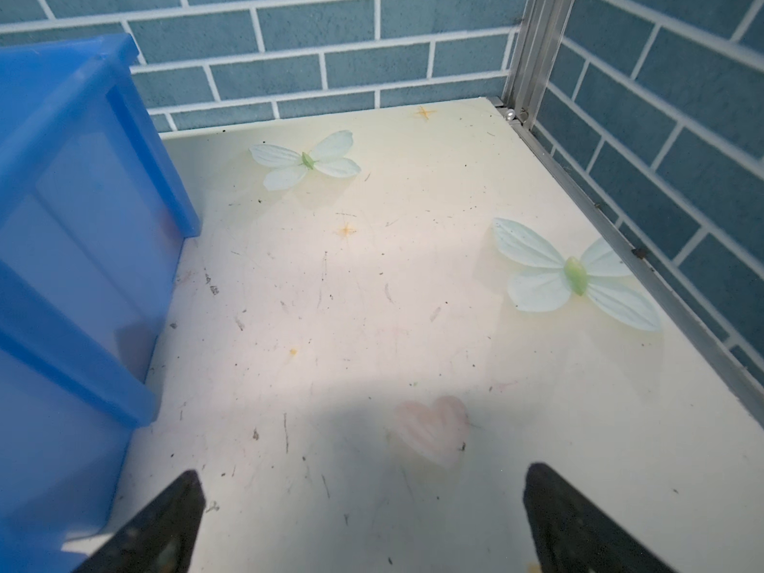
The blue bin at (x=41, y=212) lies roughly 0.15 meters from the fingertips.
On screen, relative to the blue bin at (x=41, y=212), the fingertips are lower.
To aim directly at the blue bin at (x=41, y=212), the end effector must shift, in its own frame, up.
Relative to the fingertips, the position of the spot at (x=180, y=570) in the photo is lower.
